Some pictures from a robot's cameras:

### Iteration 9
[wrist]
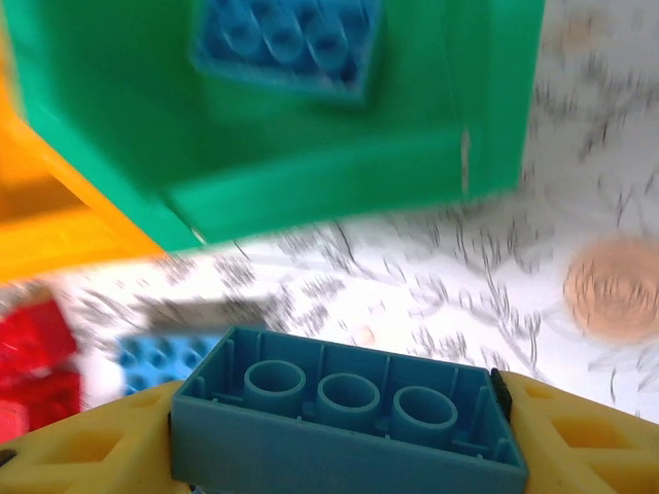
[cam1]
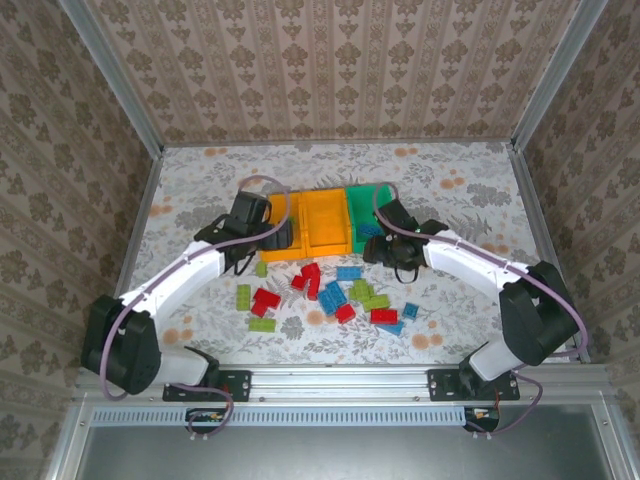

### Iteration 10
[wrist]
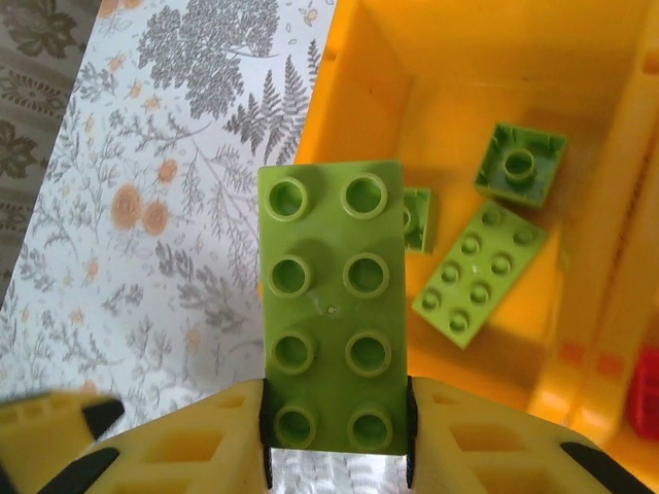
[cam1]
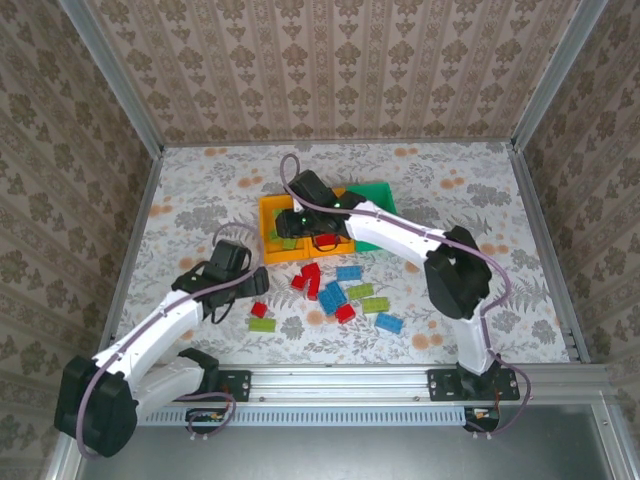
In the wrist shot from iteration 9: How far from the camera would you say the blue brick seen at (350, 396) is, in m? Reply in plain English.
The depth is 0.089 m.
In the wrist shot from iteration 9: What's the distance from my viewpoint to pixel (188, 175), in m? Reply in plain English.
Somewhere near 0.140 m.
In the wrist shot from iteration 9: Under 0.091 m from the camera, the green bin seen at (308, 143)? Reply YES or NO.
NO
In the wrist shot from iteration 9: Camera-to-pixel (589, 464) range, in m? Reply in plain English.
Estimated at 0.057 m.
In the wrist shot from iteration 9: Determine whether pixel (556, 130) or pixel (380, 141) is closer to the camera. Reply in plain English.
Pixel (380, 141) sits closer.
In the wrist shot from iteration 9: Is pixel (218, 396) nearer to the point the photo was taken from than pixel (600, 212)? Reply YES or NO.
YES
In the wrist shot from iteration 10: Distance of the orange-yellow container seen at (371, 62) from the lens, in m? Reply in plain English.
It's about 0.186 m away.
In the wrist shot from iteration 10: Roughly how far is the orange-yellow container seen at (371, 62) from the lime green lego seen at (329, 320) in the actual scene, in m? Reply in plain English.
The distance is about 0.144 m.
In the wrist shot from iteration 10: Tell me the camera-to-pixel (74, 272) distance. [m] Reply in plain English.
Close to 0.370 m.
